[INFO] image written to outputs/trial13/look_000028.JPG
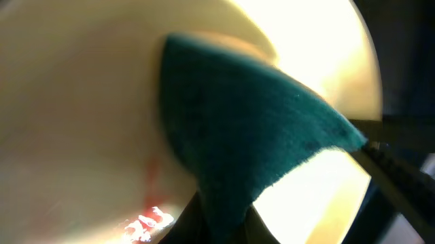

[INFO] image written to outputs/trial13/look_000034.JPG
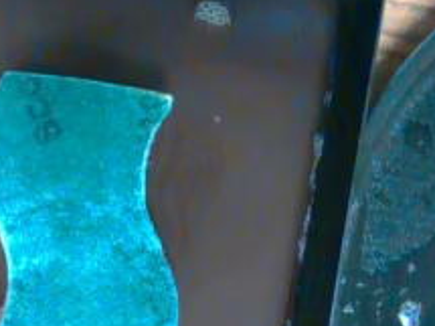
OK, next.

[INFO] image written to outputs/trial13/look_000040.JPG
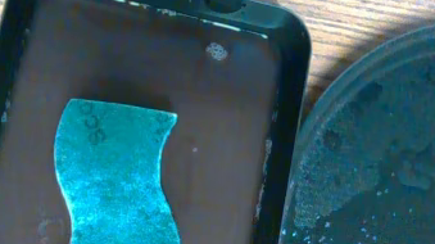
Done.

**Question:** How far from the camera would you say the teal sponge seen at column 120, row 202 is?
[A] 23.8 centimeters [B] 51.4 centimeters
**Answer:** A

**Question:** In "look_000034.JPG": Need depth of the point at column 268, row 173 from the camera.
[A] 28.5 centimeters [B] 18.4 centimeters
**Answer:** A

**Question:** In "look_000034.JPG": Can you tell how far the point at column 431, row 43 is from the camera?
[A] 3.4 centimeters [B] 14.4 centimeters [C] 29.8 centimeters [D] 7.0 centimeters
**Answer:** C

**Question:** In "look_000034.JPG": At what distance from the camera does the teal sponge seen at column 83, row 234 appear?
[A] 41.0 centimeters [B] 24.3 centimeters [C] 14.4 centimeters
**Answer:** B

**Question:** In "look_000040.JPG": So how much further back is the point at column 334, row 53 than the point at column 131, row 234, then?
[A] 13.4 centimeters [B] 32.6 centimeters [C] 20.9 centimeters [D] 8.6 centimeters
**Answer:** D

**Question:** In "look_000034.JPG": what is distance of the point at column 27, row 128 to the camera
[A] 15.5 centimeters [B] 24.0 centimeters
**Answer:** B

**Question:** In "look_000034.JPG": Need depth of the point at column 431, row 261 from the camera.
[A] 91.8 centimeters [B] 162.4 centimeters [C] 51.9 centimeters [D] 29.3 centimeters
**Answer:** D

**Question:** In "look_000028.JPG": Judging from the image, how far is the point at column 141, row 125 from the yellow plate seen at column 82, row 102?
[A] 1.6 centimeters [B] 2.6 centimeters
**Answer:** B

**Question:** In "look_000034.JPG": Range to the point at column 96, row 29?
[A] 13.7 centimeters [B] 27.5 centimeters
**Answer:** B

